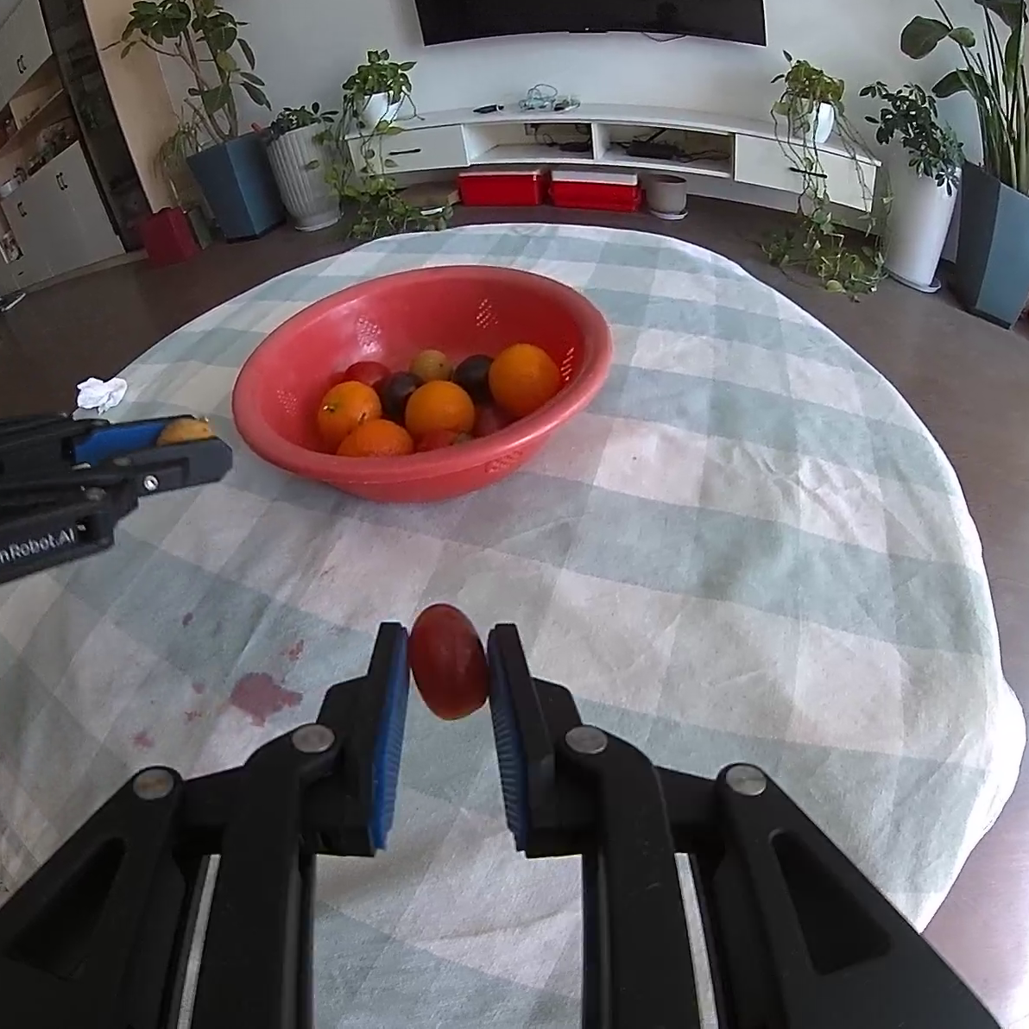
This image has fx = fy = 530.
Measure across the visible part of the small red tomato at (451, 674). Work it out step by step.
Actual size ≈ 2.7 cm
Edges: (429, 606), (465, 716)
Size in pixels = √((465 − 429)² + (716 − 606)²) = 116 px
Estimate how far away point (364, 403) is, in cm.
27.7
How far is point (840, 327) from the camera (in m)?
1.10
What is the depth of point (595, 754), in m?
0.07
